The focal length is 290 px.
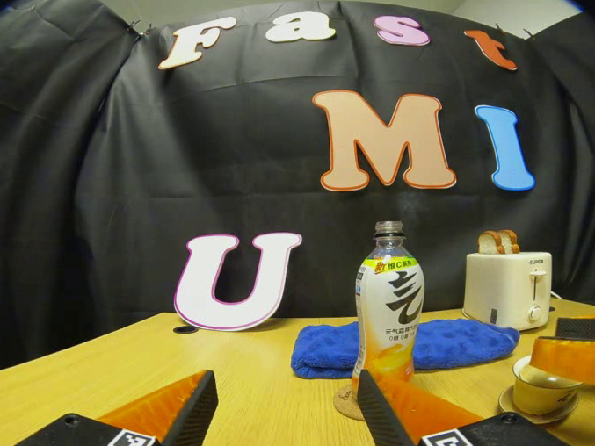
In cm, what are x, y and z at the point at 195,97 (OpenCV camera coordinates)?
(-33.6, -48.8, 82.3)

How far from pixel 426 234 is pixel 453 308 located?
257 millimetres

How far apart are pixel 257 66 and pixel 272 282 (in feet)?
2.53

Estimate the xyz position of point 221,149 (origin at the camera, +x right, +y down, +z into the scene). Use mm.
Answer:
(-228, -256, 806)

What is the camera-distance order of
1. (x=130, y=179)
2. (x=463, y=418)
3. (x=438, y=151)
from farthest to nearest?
(x=130, y=179), (x=438, y=151), (x=463, y=418)

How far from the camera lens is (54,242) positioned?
1.876ft

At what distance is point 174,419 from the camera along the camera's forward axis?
0.250 ft

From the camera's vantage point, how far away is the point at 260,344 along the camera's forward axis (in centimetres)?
49.7

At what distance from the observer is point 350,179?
726 millimetres

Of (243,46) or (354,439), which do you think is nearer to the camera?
(354,439)

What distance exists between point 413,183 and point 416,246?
0.639ft

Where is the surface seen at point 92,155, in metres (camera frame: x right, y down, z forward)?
(-0.678, -0.279, 0.741)

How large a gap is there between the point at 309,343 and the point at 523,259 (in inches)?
17.74

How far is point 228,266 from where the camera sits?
0.79m

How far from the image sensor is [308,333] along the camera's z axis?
460 mm

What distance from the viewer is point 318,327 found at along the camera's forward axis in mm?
472

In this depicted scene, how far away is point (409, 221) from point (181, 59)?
103.2 centimetres

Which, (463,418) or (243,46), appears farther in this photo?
(243,46)

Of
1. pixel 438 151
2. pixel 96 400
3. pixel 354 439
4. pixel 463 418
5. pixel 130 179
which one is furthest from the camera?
pixel 130 179

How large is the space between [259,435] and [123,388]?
0.22 metres

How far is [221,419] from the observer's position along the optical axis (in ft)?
0.75

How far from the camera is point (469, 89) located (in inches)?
27.29

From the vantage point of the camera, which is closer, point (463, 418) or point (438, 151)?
point (463, 418)
